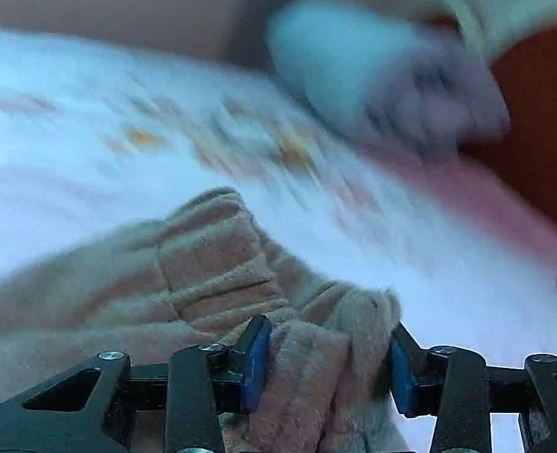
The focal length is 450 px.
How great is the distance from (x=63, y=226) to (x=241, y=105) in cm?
62.6

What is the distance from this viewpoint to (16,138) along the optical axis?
0.481 m

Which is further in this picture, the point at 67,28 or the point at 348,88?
the point at 67,28

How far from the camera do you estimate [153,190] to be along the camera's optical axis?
1.645 ft

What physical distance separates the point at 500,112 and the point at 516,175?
21.6cm

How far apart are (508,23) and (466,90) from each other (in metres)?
0.451

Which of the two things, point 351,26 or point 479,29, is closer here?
point 351,26

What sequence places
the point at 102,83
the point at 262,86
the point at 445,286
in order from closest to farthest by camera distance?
the point at 445,286 < the point at 102,83 < the point at 262,86

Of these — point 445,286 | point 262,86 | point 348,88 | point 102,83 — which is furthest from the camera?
point 262,86

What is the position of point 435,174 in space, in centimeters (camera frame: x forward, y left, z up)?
(105.3, -37.9, 12.6)

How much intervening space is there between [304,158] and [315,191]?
133 mm

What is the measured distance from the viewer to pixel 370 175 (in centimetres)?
84.0

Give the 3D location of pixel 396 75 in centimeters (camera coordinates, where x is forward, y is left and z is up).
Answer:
(89.5, -24.3, 31.8)

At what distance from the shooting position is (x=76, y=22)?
4.519ft

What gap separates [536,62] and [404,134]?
0.530 metres

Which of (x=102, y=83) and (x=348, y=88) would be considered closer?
(x=102, y=83)

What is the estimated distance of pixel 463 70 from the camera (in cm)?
97.2

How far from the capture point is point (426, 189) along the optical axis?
3.012 ft

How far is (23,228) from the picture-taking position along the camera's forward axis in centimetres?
35.9

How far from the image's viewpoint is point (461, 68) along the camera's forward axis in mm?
968

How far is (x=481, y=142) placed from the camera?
126.3 centimetres

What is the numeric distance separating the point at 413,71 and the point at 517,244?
42.8cm

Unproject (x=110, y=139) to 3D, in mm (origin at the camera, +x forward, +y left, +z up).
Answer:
(571, 227, 113)
